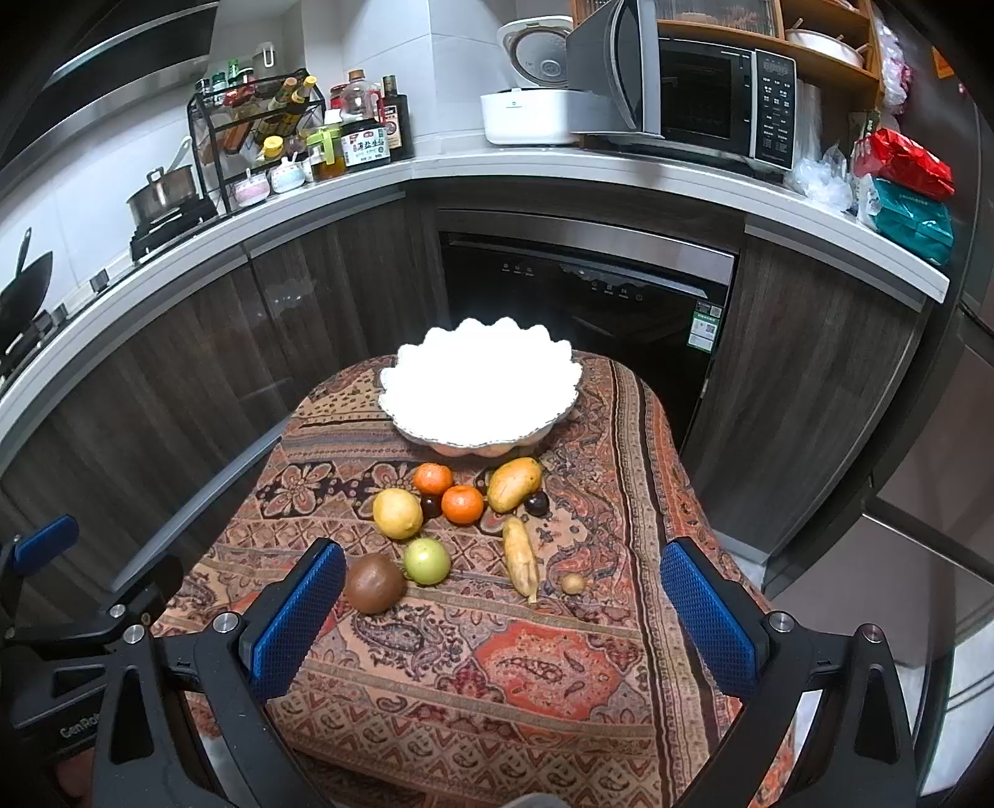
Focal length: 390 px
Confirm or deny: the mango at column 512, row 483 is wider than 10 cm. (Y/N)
N

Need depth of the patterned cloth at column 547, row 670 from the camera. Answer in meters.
0.301 m

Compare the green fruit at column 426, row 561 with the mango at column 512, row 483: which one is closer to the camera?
the green fruit

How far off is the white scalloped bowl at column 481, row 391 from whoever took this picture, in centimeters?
59.4 cm

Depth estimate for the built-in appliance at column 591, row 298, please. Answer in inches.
25.7 in

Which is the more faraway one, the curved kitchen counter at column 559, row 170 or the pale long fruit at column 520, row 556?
the curved kitchen counter

